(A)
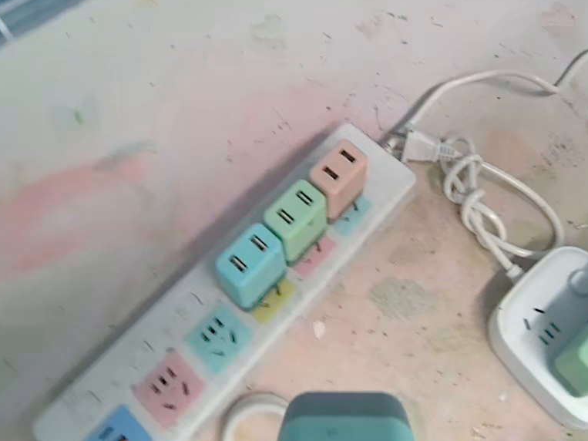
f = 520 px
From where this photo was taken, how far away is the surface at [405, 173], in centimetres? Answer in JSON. {"estimate_cm": 40.3}
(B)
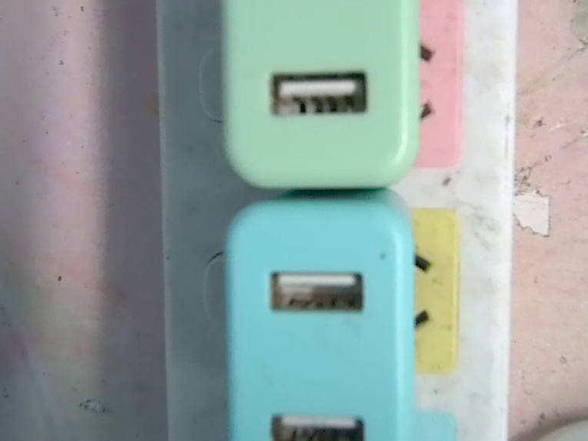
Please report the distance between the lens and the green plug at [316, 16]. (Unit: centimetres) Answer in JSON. {"estimate_cm": 6.6}
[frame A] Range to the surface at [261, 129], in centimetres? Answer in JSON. {"estimate_cm": 46.2}
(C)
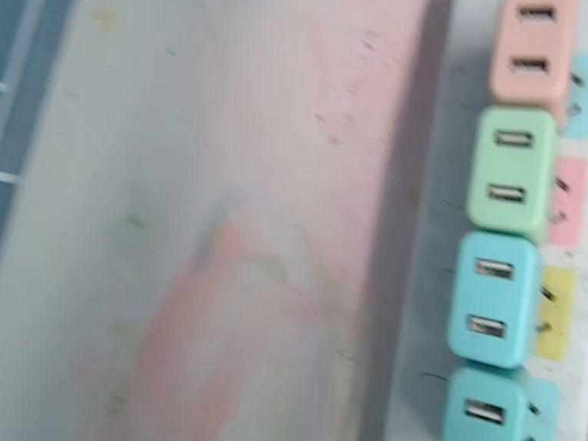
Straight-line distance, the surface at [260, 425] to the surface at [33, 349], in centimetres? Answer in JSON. {"estimate_cm": 18.7}
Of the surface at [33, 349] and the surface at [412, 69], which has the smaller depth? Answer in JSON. {"estimate": "surface at [412, 69]"}
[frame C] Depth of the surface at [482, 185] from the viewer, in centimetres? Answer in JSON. {"estimate_cm": 17.8}
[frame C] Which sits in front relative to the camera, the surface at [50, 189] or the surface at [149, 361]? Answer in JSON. {"estimate": "surface at [149, 361]"}
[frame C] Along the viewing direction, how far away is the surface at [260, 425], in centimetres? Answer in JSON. {"estimate_cm": 29.3}
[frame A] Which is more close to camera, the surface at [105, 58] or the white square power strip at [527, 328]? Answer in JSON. {"estimate": "white square power strip at [527, 328]"}
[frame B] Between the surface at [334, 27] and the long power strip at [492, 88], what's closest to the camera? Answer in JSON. {"estimate": "surface at [334, 27]"}
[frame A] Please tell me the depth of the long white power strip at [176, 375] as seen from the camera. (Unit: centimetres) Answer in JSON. {"estimate_cm": 35.3}
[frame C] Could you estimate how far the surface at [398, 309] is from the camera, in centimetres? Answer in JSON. {"estimate_cm": 26.1}
